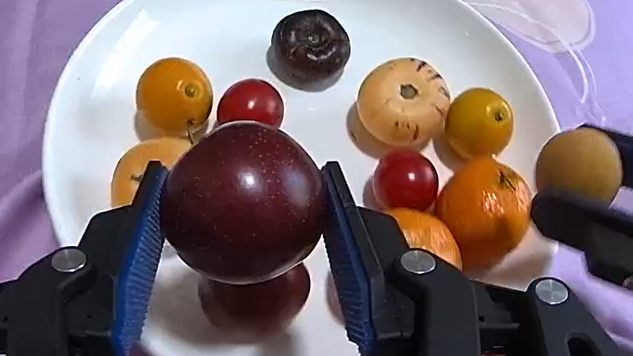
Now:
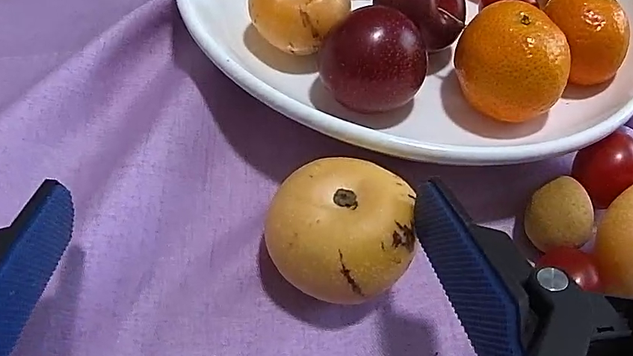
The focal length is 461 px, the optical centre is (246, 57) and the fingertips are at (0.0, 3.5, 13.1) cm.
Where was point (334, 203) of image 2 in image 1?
out of view
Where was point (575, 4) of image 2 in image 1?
[476, 191]
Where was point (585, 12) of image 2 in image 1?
[486, 201]
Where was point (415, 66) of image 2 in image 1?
[298, 289]
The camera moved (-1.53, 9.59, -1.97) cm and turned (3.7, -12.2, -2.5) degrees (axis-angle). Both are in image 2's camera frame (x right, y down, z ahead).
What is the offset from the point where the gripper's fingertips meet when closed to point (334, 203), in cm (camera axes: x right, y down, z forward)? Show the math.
Same point in image 1: out of view, so can't triangulate
Estimated depth ≈ 12.1 cm
Right of the camera ≈ 2.4 cm
Down from the camera ≈ 4.0 cm
Offset = (right, down, depth) - fingertips = (2.4, 4.0, 12.1) - (0.0, 3.5, 13.1) = (2.4, 0.5, -1.0) cm
Between the fingers? maybe
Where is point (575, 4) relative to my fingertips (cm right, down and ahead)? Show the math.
Same point in image 1: (476, 191)
Lens distortion: too large to triangulate
Estimated depth ≈ 16.0 cm
Right of the camera ≈ 14.1 cm
Down from the camera ≈ -2.3 cm
Offset = (right, down, depth) - fingertips = (14.1, -2.3, 16.0) - (0.0, 3.5, 13.1) = (14.1, -5.8, 2.9) cm
Between the fingers? no
